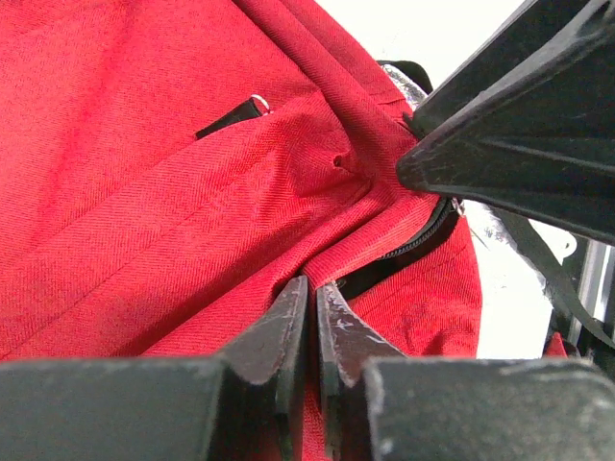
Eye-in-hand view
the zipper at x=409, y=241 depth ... 17.3 centimetres.
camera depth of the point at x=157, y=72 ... 21.9 centimetres.
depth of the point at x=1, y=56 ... 21.8 centimetres.
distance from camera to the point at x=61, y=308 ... 17.7 centimetres.
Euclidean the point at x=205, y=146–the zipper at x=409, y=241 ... 10.1 centimetres.
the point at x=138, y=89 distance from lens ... 21.7 centimetres.
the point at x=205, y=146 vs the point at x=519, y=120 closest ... The point at x=519, y=120.
